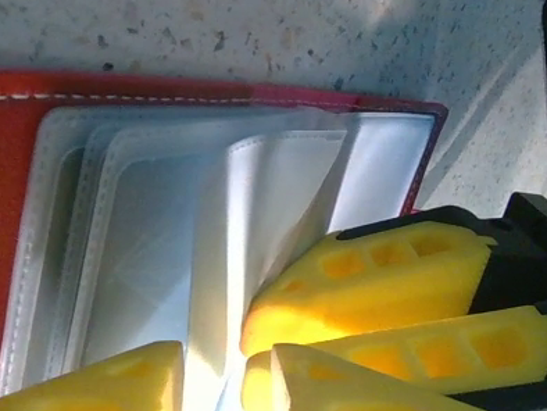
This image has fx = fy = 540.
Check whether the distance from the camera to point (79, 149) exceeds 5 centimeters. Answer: Yes
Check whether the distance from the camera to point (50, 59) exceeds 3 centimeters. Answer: Yes
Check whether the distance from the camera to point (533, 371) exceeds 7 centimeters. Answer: Yes
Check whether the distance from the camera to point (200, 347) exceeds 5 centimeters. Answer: Yes
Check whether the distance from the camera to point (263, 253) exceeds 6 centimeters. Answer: Yes
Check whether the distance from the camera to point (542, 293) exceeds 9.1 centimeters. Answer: Yes
